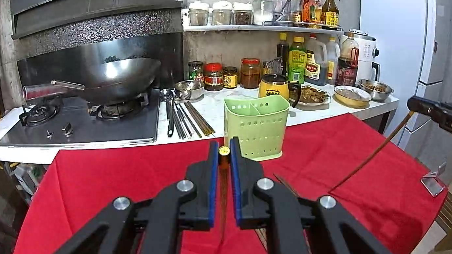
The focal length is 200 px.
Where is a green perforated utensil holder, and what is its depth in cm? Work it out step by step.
Location: (259, 120)
Endpoints: (224, 128), (285, 128)
Span in the image = 285 − 224 = 61 px
Real span ≈ 13.6 cm
Distance from the camera = focal length × real span / span in the image = 200 × 13.6 / 61 = 44.6 cm
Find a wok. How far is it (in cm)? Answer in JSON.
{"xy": [110, 90], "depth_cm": 52.0}
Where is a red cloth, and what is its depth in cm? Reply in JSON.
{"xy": [368, 194], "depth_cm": 31.4}
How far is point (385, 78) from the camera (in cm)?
87.7
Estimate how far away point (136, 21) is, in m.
0.768
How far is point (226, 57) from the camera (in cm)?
93.0
